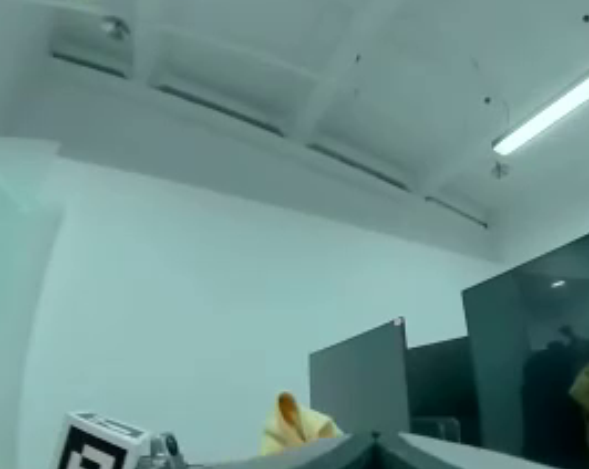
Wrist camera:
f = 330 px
A string stretched from the point at (295, 328) to the point at (488, 211) would measure 3.15m.
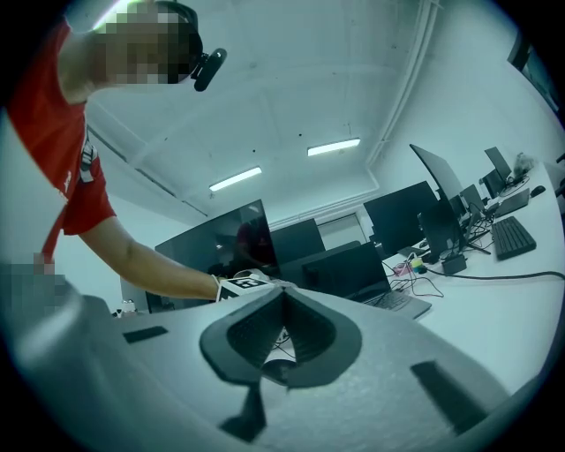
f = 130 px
A string stretched from the point at (390, 138) to the point at (323, 273) would measure 3.64m.
